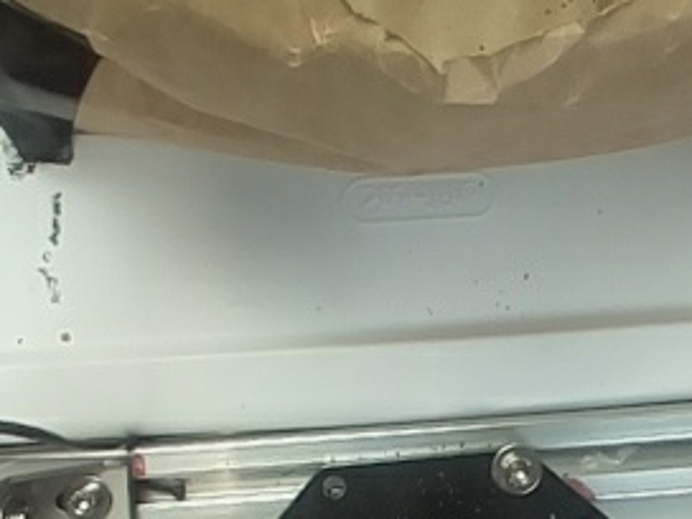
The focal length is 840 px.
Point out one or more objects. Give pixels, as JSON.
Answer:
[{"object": "paper bag", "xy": [431, 90]}]

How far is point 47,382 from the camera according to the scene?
29.5cm

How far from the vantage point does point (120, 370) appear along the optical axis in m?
0.29

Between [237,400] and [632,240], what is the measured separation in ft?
0.48

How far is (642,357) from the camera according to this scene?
28.3 cm

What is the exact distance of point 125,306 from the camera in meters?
0.30

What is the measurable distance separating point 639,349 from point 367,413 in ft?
0.32

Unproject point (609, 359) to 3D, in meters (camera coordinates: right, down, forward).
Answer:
(0.090, 0.034, 0.284)

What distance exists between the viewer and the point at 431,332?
290 millimetres

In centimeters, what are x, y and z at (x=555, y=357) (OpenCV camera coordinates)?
(7.2, 3.3, 28.5)

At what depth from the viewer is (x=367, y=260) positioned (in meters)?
0.29

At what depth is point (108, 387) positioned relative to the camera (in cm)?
29.4

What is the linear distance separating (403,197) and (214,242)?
0.07 metres

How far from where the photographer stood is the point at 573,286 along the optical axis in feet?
0.95

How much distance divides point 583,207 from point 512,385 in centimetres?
6.6
